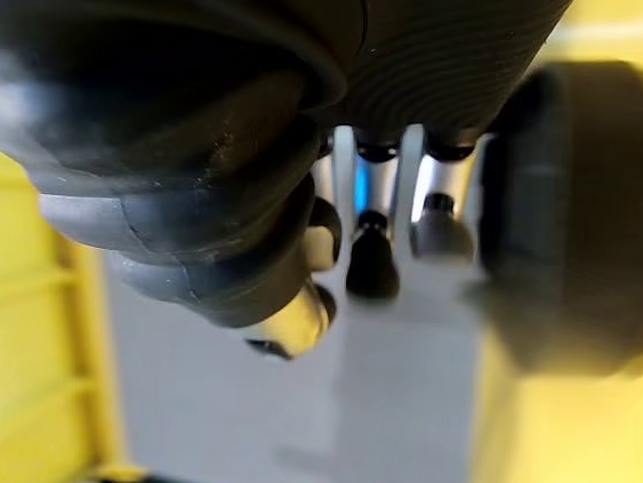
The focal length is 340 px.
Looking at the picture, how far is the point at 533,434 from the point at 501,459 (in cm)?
2.7

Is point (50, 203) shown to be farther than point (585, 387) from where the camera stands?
No

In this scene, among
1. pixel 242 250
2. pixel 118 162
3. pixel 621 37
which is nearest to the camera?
pixel 118 162

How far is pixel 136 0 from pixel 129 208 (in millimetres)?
33

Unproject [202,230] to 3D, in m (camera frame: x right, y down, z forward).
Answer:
(-0.022, -0.002, 0.066)

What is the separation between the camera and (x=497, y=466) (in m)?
0.210

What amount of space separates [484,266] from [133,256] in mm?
186

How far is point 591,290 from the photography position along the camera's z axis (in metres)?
0.166

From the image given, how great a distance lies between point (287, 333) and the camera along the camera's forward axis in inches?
3.96

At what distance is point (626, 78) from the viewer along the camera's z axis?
0.149 meters

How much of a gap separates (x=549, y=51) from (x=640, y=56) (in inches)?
1.40

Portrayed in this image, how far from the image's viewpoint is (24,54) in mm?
40

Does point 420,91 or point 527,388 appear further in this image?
point 527,388

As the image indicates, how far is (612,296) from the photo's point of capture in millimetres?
163

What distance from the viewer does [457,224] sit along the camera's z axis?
0.425 feet

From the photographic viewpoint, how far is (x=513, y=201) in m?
0.178

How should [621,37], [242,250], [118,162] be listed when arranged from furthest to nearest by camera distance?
[621,37] > [242,250] > [118,162]

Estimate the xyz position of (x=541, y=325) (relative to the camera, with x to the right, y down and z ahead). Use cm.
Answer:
(11.9, 4.6, 18.3)

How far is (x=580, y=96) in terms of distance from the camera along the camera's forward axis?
0.153m

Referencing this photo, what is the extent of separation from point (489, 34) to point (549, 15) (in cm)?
1.5

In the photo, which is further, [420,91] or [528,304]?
[528,304]

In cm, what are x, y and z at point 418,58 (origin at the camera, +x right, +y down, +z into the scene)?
(1.9, -3.5, 6.9)
